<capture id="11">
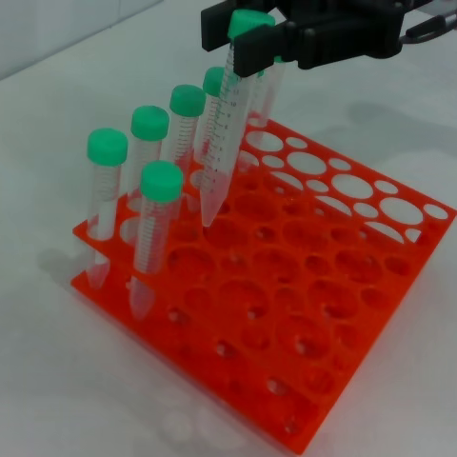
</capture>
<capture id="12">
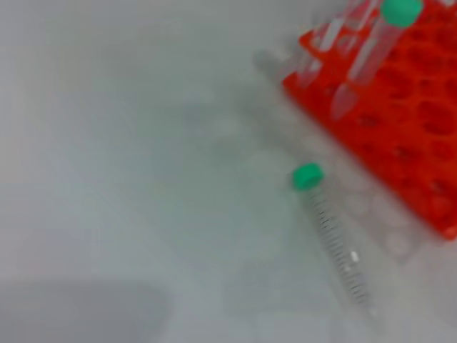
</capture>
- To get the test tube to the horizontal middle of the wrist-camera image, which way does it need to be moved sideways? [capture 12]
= left
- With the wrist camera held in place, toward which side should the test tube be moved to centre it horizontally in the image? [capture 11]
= right
